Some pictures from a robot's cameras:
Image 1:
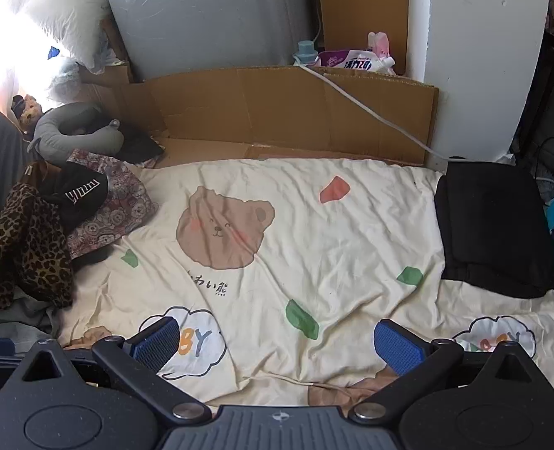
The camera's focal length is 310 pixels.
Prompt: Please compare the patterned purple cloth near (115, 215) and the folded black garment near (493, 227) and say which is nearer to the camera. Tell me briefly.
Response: I'd say the folded black garment.

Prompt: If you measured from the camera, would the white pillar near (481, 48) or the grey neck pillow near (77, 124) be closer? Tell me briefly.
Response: The white pillar sits closer.

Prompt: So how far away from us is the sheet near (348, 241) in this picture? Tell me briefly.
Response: The depth is 22.0 inches.

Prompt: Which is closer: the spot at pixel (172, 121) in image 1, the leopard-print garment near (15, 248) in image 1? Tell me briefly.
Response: Going with the leopard-print garment near (15, 248) in image 1.

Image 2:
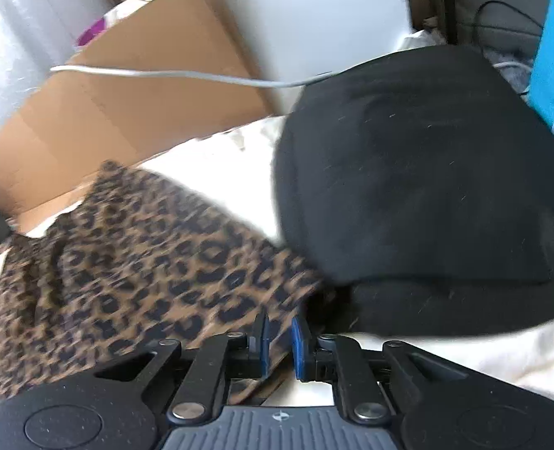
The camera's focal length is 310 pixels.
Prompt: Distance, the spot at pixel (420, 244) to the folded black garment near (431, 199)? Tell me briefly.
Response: Just about 1.4 inches.

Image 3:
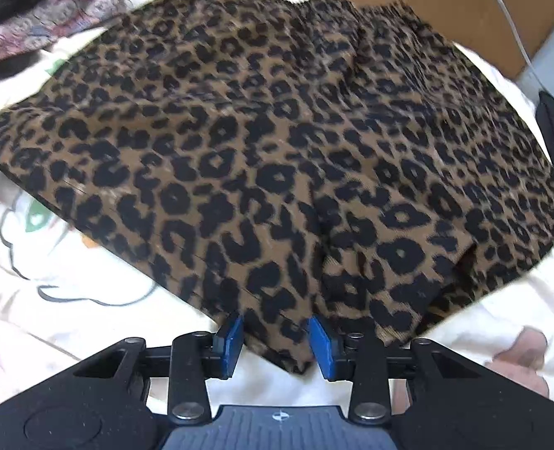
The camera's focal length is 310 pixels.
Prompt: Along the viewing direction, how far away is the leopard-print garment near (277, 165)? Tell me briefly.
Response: The leopard-print garment near (277, 165) sits about 7.8 inches away.

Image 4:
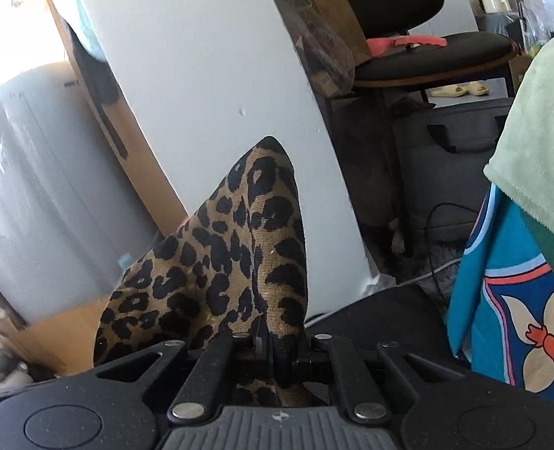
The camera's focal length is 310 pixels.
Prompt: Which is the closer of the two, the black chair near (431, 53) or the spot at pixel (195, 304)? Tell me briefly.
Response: The spot at pixel (195, 304) is closer to the camera.

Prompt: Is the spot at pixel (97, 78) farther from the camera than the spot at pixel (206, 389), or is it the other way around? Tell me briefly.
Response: Looks like the spot at pixel (97, 78).

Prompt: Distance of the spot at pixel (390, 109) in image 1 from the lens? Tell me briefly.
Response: About 22.5 inches.

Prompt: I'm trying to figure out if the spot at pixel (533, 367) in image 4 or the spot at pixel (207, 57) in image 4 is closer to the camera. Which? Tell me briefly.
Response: The spot at pixel (533, 367) in image 4.

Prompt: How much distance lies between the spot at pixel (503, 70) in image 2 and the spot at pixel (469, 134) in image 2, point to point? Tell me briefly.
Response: Roughly 10.6 inches.

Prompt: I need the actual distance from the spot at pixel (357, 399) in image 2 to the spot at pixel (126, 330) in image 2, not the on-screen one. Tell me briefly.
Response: About 9.3 inches.

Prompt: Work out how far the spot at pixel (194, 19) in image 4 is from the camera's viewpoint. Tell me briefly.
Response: 12.7 inches from the camera.

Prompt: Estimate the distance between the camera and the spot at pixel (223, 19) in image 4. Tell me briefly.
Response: Approximately 12.8 inches.

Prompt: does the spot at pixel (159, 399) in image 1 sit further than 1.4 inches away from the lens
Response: Yes

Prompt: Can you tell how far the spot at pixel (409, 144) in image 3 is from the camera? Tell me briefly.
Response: Maybe 9.3 inches.

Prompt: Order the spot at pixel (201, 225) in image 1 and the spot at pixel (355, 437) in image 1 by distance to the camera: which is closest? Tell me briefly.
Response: The spot at pixel (355, 437) in image 1 is closest.

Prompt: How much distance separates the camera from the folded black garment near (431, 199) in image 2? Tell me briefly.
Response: Its depth is about 7.2 inches.

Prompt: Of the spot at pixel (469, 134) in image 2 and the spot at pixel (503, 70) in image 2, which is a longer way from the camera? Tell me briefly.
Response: The spot at pixel (503, 70) in image 2, I'd say.

